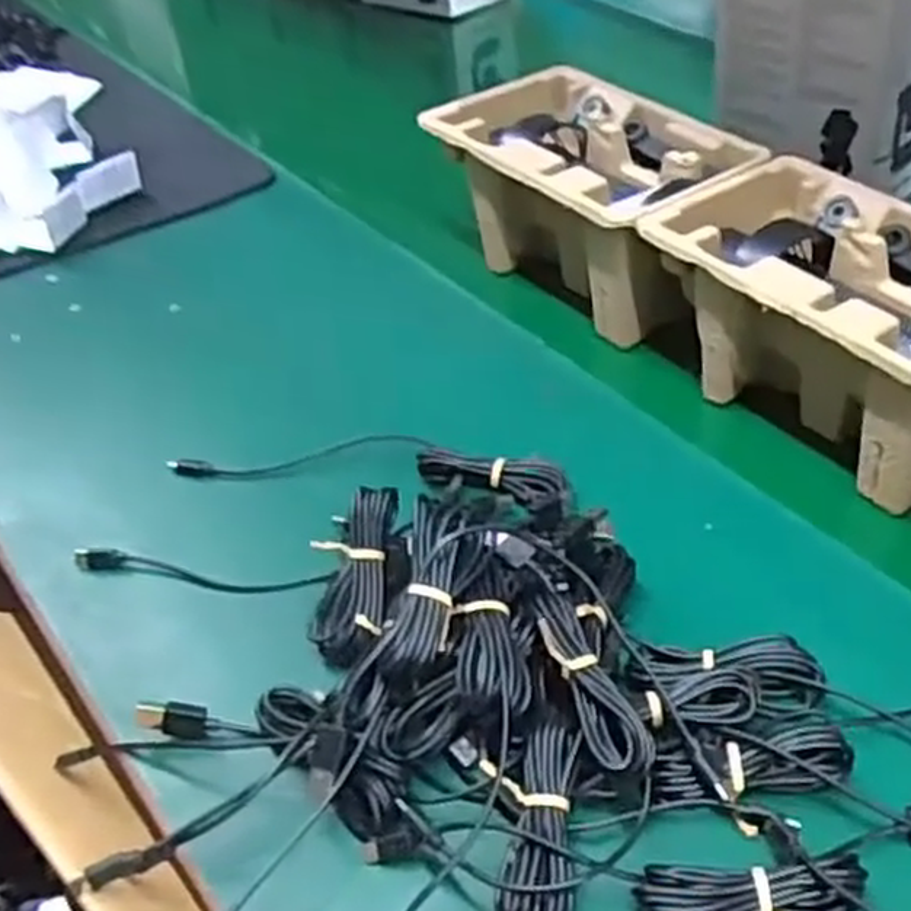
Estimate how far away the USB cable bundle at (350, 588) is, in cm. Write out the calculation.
Endpoints: (361, 487), (358, 662)
True size ≈ 8.8 cm
Apparent size = sqrt((361 - 358)^2 + (662 - 487)^2) = 175 px
Focal length ≈ 1050 px
Distance from the camera = focal length * true size / apparent size = 1050 * 8.8 / 175 = 52.8 cm
